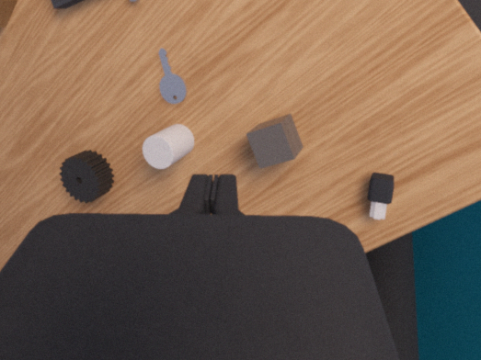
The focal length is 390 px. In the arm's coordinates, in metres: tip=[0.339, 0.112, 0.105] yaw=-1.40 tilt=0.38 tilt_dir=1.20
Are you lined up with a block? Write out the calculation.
Block: at (275, 141)
Where the gripper would land: (300, 104)
Error right in the image ~ -0.012 m
Error up in the image ~ -0.023 m
Image right, in the arm's axes = (cos(yaw), sin(yaw)) = (cos(-1.40), sin(-1.40)) = (0.170, -0.985)
Image up, in the arm's axes = (-sin(yaw), cos(yaw)) = (0.985, 0.170)
Move = error right * image right + error up * image up = -0.012 * (0.170, -0.985) + (-0.023) * (0.985, 0.170) = (-0.025, 0.008) m
Goal = tip + move = (0.339, 0.112) + (-0.025, 0.008) = (0.314, 0.120) m
Distance to move = sqrt((-0.025)**2 + 0.008**2) = 0.026 m
Lined up (within 0.02 m)? 0.026 >= 0.02, so no
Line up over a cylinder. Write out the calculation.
Cylinder: at (167, 146)
Where the gripper would land: (300, 104)
Error right in the image ~ -0.103 m
Error up in the image ~ -0.036 m
Image right, in the arm's axes = (cos(yaw), sin(yaw)) = (cos(-1.40), sin(-1.40)) = (0.170, -0.985)
Image up, in the arm's axes = (-sin(yaw), cos(yaw)) = (0.985, 0.170)
Move = error right * image right + error up * image up = -0.103 * (0.170, -0.985) + (-0.036) * (0.985, 0.170) = (-0.053, 0.095) m
Goal = tip + move = (0.339, 0.112) + (-0.053, 0.095) = (0.286, 0.207) m
Distance to move = sqrt((-0.053)**2 + 0.095**2) = 0.109 m
Lined up already (within 0.02 m)? 0.109 >= 0.02, so no
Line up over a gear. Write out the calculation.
Gear: at (86, 175)
Where the gripper would land: (300, 104)
Error right in the image ~ -0.207 m
Error up in the image ~ -0.085 m
Image right, in the arm's axes = (cos(yaw), sin(yaw)) = (cos(-1.40), sin(-1.40)) = (0.170, -0.985)
Image up, in the arm's axes = (-sin(yaw), cos(yaw)) = (0.985, 0.170)
Move = error right * image right + error up * image up = -0.207 * (0.170, -0.985) + (-0.085) * (0.985, 0.170) = (-0.119, 0.189) m
Goal = tip + move = (0.339, 0.112) + (-0.119, 0.189) = (0.220, 0.301) m
Distance to move = sqrt((-0.119)**2 + 0.189**2) = 0.223 m
Lined up already (within 0.02 m)? 0.223 >= 0.02, so no
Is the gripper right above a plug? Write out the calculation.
Plug: at (380, 194)
Where the gripper would land: (300, 104)
Error right in the image ~ 0.067 m
Error up in the image ~ -0.062 m
Image right, in the arm's axes = (cos(yaw), sin(yaw)) = (cos(-1.40), sin(-1.40)) = (0.170, -0.985)
Image up, in the arm's axes = (-sin(yaw), cos(yaw)) = (0.985, 0.170)
Move = error right * image right + error up * image up = 0.067 * (0.170, -0.985) + (-0.062) * (0.985, 0.170) = (-0.050, -0.077) m
Goal = tip + move = (0.339, 0.112) + (-0.050, -0.077) = (0.289, 0.035) m
Distance to move = sqrt((-0.050)**2 + (-0.077)**2) = 0.092 m
Lined up (within 0.02 m)? 0.092 >= 0.02, so no
